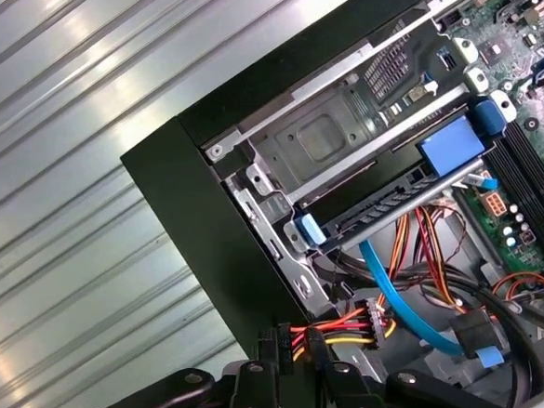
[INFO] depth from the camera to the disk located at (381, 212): 20.2 centimetres
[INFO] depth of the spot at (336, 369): 11.0 centimetres
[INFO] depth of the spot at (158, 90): 35.3 centimetres
